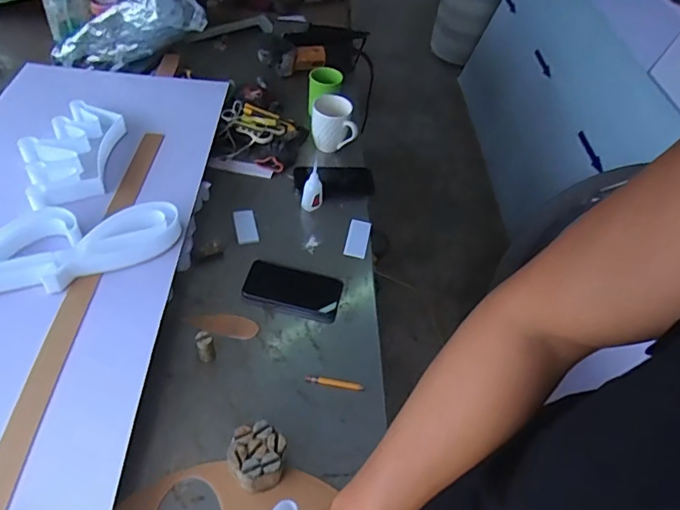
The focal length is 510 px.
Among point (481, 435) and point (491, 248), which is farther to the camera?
point (491, 248)

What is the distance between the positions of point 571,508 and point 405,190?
1761 millimetres

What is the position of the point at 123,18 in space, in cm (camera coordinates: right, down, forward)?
(-46.9, -51.2, 106.5)

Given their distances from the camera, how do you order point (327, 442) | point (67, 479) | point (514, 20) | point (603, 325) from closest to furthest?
1. point (603, 325)
2. point (67, 479)
3. point (327, 442)
4. point (514, 20)

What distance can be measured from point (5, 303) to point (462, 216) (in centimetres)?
170.0

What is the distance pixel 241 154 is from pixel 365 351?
0.507 m

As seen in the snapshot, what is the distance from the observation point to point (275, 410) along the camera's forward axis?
73.5 cm

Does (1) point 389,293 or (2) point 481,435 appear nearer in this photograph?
(2) point 481,435

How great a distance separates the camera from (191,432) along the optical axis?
694 millimetres

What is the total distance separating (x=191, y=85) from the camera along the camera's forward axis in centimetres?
115.0

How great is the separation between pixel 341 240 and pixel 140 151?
43.6 centimetres

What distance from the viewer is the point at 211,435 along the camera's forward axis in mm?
698

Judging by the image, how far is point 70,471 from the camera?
2.025 feet

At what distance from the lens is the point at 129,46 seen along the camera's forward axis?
1126 millimetres

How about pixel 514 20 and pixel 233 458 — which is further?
pixel 514 20

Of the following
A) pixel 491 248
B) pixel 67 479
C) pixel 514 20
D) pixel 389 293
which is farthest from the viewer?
pixel 514 20

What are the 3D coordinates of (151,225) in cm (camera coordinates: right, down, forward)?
(-30.8, -4.9, 81.3)

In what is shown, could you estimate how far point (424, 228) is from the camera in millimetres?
1974

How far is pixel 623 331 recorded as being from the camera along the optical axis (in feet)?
1.074

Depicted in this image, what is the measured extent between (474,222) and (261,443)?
5.367 ft

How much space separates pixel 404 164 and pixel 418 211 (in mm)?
215

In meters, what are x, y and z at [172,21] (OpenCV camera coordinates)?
(-0.371, -0.518, 1.094)

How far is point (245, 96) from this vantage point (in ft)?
3.748
